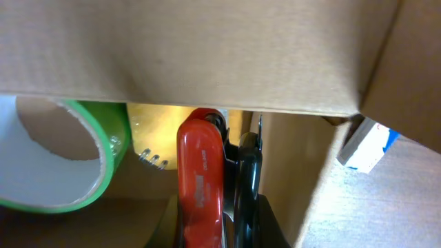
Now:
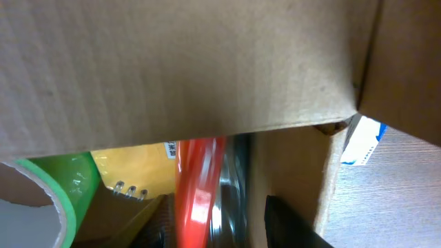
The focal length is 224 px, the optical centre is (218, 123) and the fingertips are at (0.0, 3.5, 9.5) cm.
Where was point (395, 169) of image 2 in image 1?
[395, 182]
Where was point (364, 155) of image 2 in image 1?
[369, 163]
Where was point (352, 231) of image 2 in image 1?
[346, 234]
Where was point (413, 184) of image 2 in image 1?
[410, 200]
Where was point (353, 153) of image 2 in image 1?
[359, 159]
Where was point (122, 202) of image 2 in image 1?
[145, 169]
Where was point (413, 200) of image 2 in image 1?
[406, 215]
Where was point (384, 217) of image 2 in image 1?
[377, 226]
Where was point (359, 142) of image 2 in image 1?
[366, 150]
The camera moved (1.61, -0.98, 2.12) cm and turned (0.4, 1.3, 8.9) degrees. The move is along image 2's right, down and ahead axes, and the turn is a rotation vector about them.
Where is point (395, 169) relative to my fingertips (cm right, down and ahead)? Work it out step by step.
Same point in image 1: (395, 182)
Lens distortion: small
With the camera's turn undone = (395, 182) rotated by (-0.4, -1.3, -8.9) degrees = (394, 155)
Parallax in y = 155 - 169 = -14 px
Pixels from centre = 155 - 123 = 32 px
Depth = (focal length * move down - pixels from centre * move ahead) / parallax = (224 * (-0.98) - 32 * 2.12) / (-14) = (-219.52 - 67.84) / (-14) = -287.36 / (-14) = 20.5 cm
Right of the camera ≈ 16.4 cm
Down from the camera ≈ 4.3 cm
Offset = (right, down, depth) - fingertips = (16.4, 4.3, 20.5) - (0.0, 3.5, 9.5) = (16.4, 0.8, 11.0) cm
Between the fingers? no
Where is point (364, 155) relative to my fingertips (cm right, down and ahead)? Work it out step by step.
Same point in image 1: (369, 163)
Lens distortion: small
With the camera's turn undone = (369, 163) rotated by (-0.4, -1.3, -8.9) degrees = (366, 141)
Parallax in y = 141 - 155 = -14 px
Pixels from centre = 141 - 123 = 18 px
Depth = (focal length * move down - pixels from centre * move ahead) / parallax = (224 * (-0.98) - 18 * 2.12) / (-14) = (-219.52 - 38.16) / (-14) = -257.68 / (-14) = 18.4 cm
Right of the camera = (x - centre x) * depth / focal length = (364 - 218) * 18.4 / 224 = 12.0 cm
Down from the camera = (y - centre y) * depth / focal length = (155 - 123) * 18.4 / 224 = 2.6 cm
Offset = (right, down, depth) - fingertips = (12.0, 2.6, 18.4) - (0.0, 3.5, 9.5) = (12.0, -0.9, 8.9) cm
Between the fingers? no
